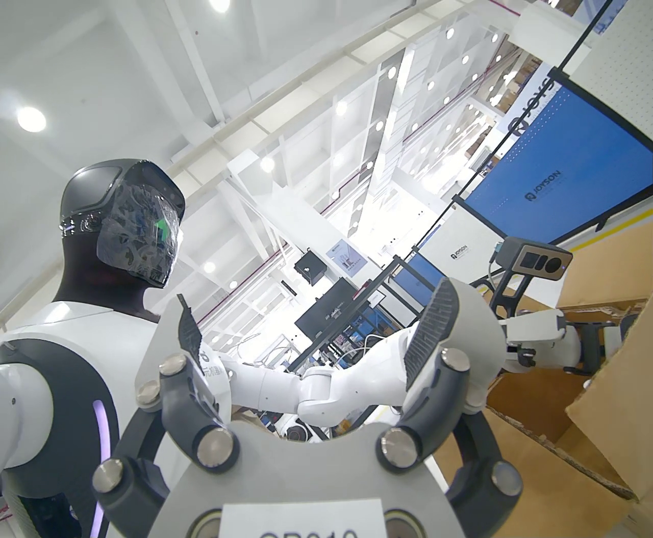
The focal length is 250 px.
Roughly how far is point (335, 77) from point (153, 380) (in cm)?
490.8

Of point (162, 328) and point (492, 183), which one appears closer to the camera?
point (162, 328)

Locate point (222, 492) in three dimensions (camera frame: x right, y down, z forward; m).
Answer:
(-0.019, 0.047, 0.050)

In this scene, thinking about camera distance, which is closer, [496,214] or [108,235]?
[108,235]

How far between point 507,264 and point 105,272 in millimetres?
518

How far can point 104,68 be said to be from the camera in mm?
2663

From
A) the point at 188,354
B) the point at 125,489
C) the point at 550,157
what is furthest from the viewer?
the point at 550,157

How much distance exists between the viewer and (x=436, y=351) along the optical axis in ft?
0.26

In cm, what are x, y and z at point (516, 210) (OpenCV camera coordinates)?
(198.9, -52.9, 234.7)

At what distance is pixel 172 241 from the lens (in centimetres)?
43.0

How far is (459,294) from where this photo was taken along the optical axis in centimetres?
8.5

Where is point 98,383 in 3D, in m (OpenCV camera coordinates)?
(-0.214, 0.118, 0.237)

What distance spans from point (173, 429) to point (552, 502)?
1.210 feet

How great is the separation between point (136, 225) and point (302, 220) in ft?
14.03

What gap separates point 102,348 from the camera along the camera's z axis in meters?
0.26

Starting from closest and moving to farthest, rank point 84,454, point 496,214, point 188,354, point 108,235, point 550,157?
1. point 188,354
2. point 84,454
3. point 108,235
4. point 550,157
5. point 496,214

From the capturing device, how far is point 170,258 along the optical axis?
42.6 centimetres

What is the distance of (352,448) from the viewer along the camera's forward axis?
0.06 metres

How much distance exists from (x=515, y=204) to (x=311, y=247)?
2.96 metres

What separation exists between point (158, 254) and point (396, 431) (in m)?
0.44

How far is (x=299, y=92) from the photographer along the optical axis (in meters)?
3.94

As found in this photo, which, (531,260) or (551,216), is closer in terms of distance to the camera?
(531,260)

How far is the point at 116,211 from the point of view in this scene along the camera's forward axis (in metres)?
0.36
